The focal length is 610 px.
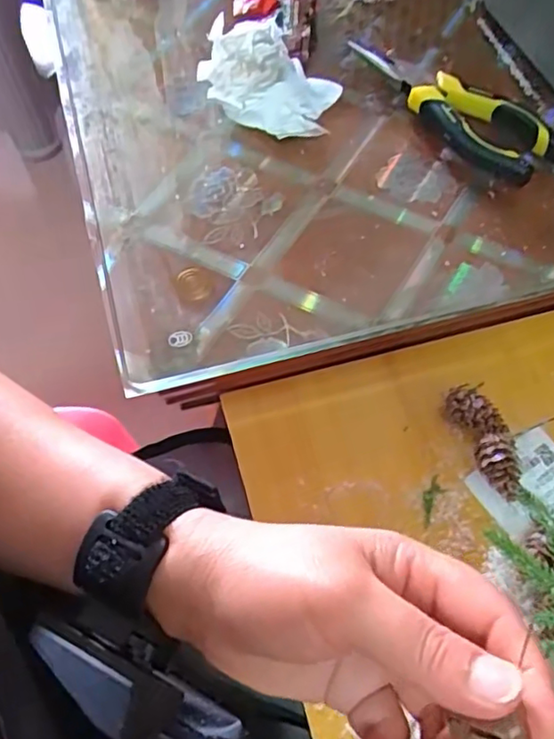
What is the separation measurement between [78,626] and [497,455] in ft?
0.73

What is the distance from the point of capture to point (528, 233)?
37.2cm

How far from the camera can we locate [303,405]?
1.181 ft

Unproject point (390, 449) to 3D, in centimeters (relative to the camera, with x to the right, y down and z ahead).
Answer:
(6.5, 4.6, 34.9)

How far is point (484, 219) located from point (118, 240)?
0.738 feet

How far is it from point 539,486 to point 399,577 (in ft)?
0.51

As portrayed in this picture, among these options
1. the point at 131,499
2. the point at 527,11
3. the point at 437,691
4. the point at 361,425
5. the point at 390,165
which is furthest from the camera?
the point at 527,11

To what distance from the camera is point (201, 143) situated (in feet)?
1.33

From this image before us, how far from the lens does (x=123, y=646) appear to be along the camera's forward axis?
0.799 ft

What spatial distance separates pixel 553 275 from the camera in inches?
14.14

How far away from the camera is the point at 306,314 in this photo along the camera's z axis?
351mm

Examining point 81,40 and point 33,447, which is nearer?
point 33,447

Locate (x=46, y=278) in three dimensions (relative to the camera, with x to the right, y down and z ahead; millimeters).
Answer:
(-443, -174, 1179)

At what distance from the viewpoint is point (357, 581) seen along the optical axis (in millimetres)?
199

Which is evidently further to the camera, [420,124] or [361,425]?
[420,124]

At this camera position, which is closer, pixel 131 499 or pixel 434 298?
pixel 131 499

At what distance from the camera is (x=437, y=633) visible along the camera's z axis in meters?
0.19

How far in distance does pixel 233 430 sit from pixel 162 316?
77 mm

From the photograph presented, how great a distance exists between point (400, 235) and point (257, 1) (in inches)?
8.50

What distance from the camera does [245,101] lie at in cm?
40.7

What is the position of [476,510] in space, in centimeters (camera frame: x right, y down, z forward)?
(11.0, 7.8, 33.3)

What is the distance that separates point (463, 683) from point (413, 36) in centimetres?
51.4

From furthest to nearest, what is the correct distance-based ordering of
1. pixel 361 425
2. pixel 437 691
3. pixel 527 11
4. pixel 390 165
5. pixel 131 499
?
pixel 527 11 → pixel 390 165 → pixel 361 425 → pixel 131 499 → pixel 437 691
